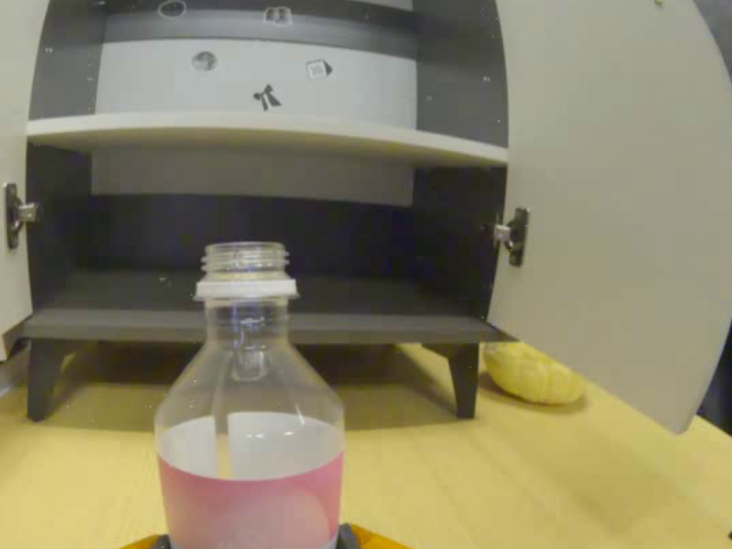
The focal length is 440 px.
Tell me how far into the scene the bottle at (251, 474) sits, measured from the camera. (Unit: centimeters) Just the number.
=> 9.3
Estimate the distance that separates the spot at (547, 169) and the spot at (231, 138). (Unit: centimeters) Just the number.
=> 31.7
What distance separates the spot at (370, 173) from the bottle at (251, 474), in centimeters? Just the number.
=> 60.6
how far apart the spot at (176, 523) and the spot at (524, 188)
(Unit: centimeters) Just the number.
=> 43.5
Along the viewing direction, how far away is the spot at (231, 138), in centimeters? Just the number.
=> 41.7
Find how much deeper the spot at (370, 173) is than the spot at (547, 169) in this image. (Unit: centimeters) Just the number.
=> 26.2
